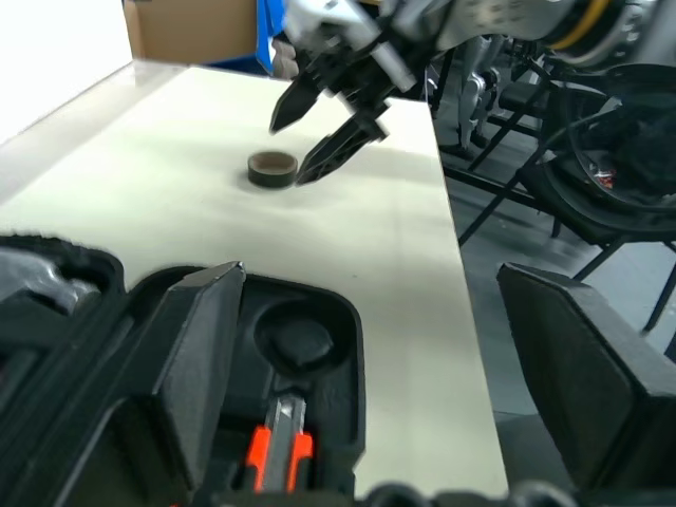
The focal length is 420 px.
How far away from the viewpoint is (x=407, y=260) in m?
0.342

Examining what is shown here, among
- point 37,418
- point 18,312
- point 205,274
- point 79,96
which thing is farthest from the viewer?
point 79,96

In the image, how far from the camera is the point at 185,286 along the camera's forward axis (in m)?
0.079

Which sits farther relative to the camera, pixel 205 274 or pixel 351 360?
pixel 351 360

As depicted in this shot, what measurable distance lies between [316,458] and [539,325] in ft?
0.452

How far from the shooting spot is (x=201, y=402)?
72 mm

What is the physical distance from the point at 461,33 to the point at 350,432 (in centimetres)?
26.0

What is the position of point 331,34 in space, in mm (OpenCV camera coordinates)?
(-4, -144, 268)

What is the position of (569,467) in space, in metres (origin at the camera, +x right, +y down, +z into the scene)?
(0.042, 0.038, 0.074)

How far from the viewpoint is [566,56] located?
30.3 cm

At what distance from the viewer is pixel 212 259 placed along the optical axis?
1.016ft

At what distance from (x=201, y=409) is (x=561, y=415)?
6.5cm

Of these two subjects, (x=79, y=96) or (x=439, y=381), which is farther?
(x=79, y=96)

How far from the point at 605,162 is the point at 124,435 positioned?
1.491 m

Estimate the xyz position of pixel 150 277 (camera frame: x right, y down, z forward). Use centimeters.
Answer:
(-11.3, 1.3, 25.2)

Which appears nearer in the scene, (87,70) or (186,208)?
(186,208)

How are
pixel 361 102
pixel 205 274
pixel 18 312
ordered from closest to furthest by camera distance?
1. pixel 205 274
2. pixel 18 312
3. pixel 361 102

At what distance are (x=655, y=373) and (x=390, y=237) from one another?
30.4 centimetres

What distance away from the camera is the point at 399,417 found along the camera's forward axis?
0.755 feet

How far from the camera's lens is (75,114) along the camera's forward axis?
465mm

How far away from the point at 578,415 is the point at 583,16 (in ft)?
0.985

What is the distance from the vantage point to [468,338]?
0.928 feet

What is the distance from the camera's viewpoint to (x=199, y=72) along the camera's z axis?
2.064ft
